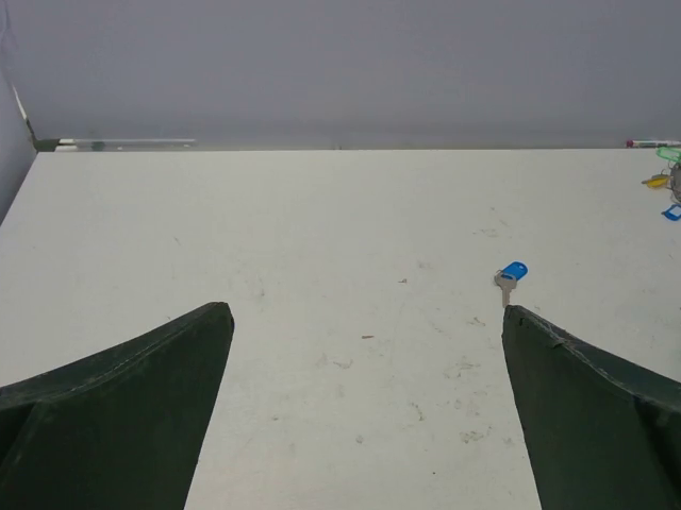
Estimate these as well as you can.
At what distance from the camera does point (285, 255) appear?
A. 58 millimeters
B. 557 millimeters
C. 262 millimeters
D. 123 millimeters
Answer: B.
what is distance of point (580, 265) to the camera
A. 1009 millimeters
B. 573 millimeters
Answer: B.
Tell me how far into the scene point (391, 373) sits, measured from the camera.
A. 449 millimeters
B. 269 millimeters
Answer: A.
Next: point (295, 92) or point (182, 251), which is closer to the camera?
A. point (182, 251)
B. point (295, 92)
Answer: A.
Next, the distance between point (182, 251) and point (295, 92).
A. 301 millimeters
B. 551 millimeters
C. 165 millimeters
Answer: A.
